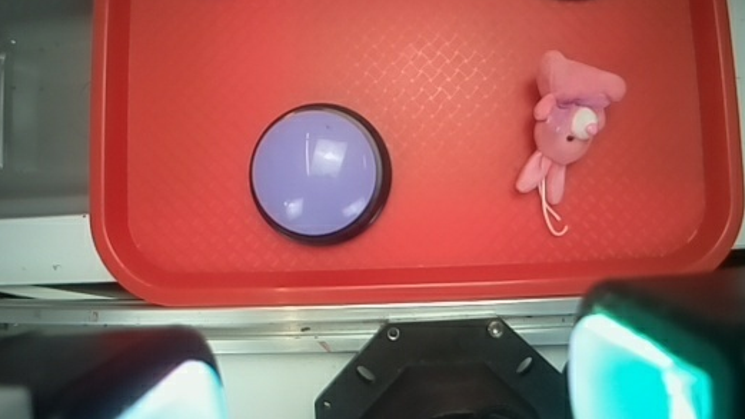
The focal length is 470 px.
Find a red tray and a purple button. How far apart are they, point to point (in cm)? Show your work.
Red tray: at (401, 283), depth: about 28.3 cm
Purple button: at (316, 172), depth: about 27.2 cm
Difference across the image: about 8.2 cm
Depth difference = 28.3 - 27.2 = 1.1 cm
Total distance = sqrt(difference across the image^2 + depth difference^2) = sqrt(8.2^2 + 1.1^2) = 8.3 cm
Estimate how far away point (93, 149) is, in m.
0.29
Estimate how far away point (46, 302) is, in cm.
30.2
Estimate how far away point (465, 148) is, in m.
0.30
